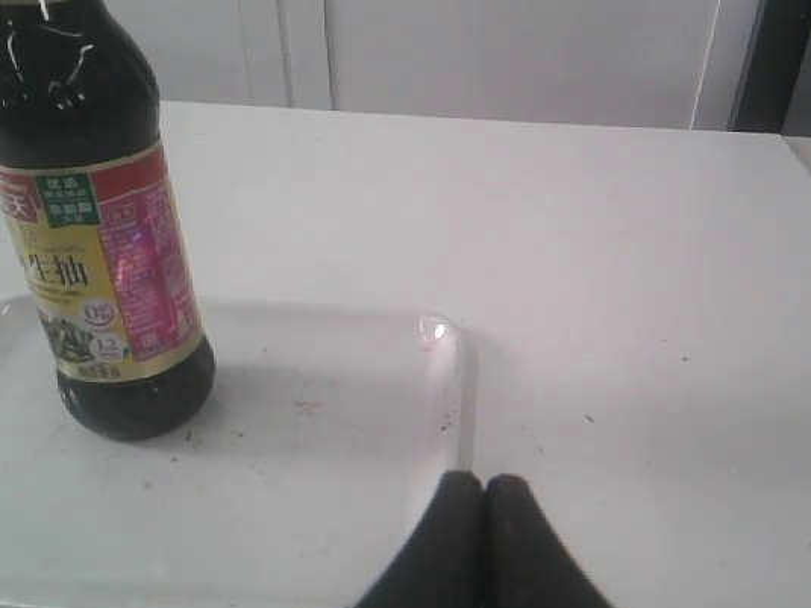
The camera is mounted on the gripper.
[INFO] tool tip to the tray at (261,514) (millimeters): 224
[INFO] claw tip to the bottle distance (millimeters): 233
